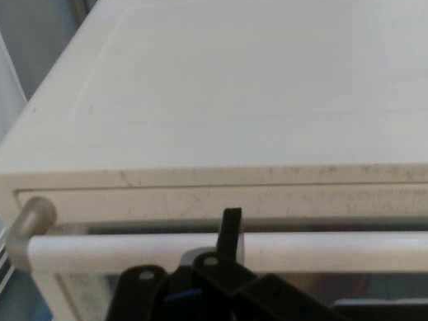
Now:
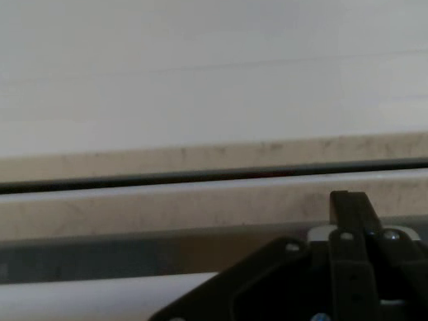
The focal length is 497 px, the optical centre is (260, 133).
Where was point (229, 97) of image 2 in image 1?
[298, 138]
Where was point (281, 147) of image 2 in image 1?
[333, 171]
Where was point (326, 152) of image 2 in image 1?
[363, 175]
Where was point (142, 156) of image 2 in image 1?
[243, 173]
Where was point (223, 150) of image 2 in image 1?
[296, 171]
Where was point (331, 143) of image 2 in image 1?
[366, 169]
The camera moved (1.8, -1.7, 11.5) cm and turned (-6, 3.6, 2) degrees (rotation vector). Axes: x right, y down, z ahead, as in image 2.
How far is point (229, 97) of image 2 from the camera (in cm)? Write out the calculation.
Match in image 1: (298, 138)
Lens distortion: small
Corrected for the turn = (298, 138) rotated by (6, -3.6, -2) degrees = (266, 85)
Disparity in x = 266 - 229 = 37 px
Pixels from centre = 266 - 260 = 6 px
Depth = (focal length * move right - pixels from centre * move ahead) / disparity = (497 * 1.8 - 6 * 11.5) / 37 = (894.6 - 69) / 37 = 825.6 / 37 = 22.3 cm
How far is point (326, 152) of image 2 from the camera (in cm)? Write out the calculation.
Match in image 1: (363, 175)
Lens distortion: small
Corrected for the turn = (363, 175) rotated by (6, -3.6, -2) degrees = (331, 120)
Disparity in y = 120 - 152 = -32 px
Pixels from centre = 120 - 133 = -13 px
Depth = (focal length * move down - pixels from centre * move ahead) / disparity = (497 * (-1.7) - (-13) * 11.5) / (-32) = (-844.9 - (-149.5)) / (-32) = -695.4 / (-32) = 21.7 cm
